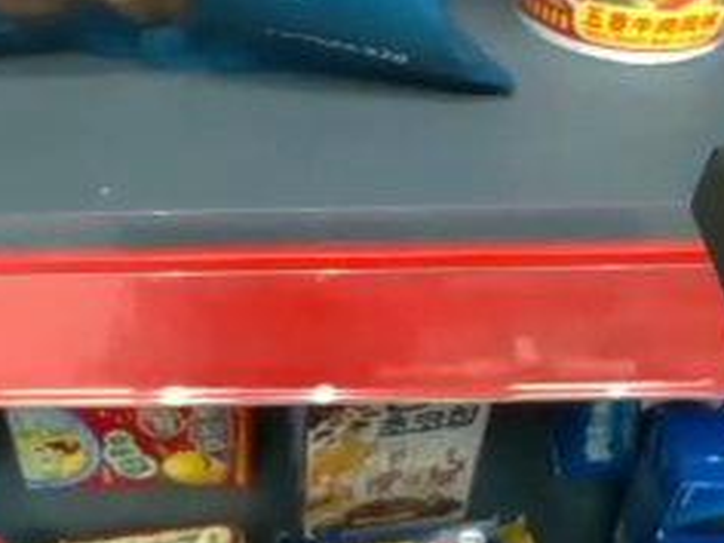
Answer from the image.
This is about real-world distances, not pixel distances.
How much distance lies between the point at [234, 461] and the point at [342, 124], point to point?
About 31.1 cm apart.
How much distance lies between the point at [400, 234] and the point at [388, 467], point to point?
About 26.4 cm apart.
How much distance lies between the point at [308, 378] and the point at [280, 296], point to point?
About 2.5 cm apart.
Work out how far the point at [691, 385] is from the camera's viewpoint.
The depth is 26.6 cm.
